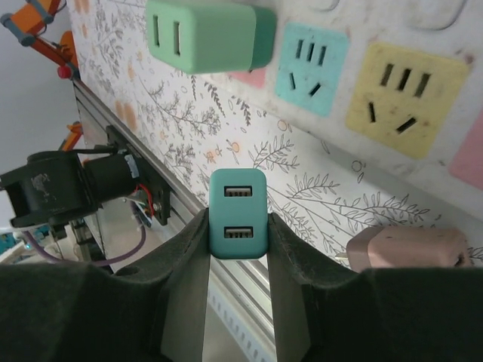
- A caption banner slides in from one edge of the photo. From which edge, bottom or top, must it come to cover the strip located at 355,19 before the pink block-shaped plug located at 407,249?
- top
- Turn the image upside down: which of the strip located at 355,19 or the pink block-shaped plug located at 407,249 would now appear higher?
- the pink block-shaped plug
